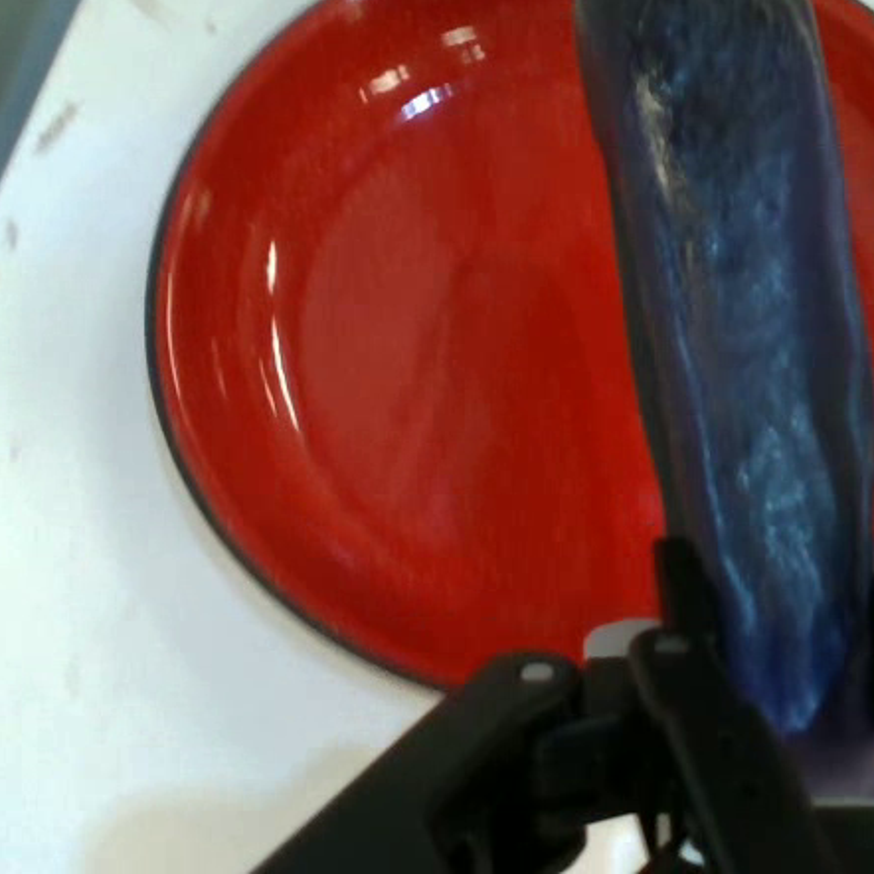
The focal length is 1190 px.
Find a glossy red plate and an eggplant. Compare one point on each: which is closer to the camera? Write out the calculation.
Glossy red plate: at (390, 364), depth: about 35.7 cm
Eggplant: at (699, 38), depth: about 15.5 cm
Compare the depths: 15.5 < 35.7
Closer: eggplant
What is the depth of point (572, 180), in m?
0.376
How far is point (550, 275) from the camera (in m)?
0.366
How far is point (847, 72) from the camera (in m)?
0.357
